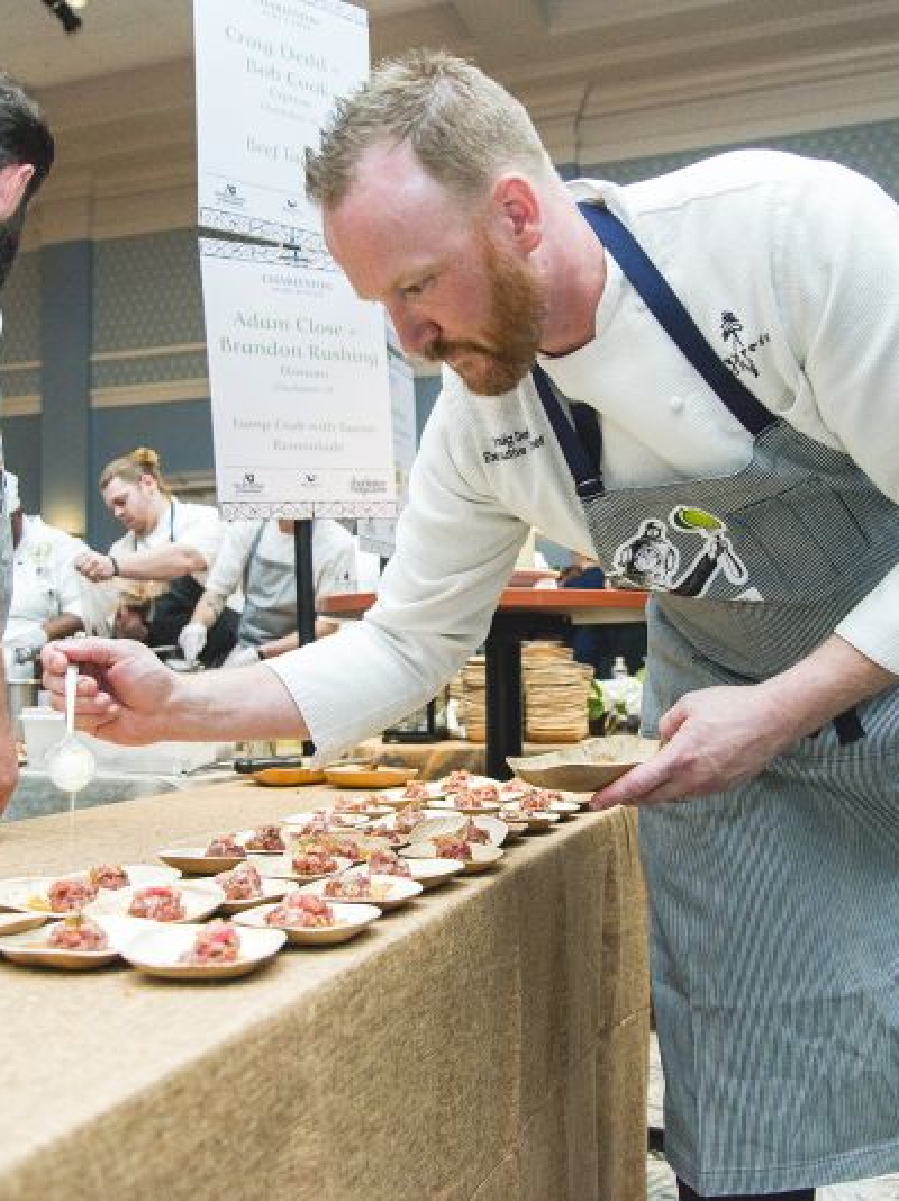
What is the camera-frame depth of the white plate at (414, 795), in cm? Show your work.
Edges: (375, 795), (444, 795)
Actual size across the line of sight ≈ 10.2 cm
Apparent size = 444 - 375 = 69 px
Focal length ≈ 1240 px
Distance = focal length · actual size / apparent size = 1240 · 10.2 / 69 = 183.3 cm
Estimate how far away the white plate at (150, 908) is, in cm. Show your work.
Edges: (92, 903), (223, 903)
Actual size across the line of sight ≈ 11.1 cm
Apparent size = 223 - 92 = 131 px
Distance = focal length · actual size / apparent size = 1240 · 11.1 / 131 = 105.1 cm
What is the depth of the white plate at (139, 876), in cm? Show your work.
Edges: (87, 878), (182, 874)
Actual size across the line of sight ≈ 9.3 cm
Apparent size = √((182 - 87)² + (878 - 874)²) = 95 px
Distance = focal length · actual size / apparent size = 1240 · 9.3 / 95 = 121.4 cm
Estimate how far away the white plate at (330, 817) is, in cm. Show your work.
Edges: (282, 818), (381, 818)
Actual size across the line of sight ≈ 12.6 cm
Apparent size = 381 - 282 = 99 px
Distance = focal length · actual size / apparent size = 1240 · 12.6 / 99 = 157.8 cm
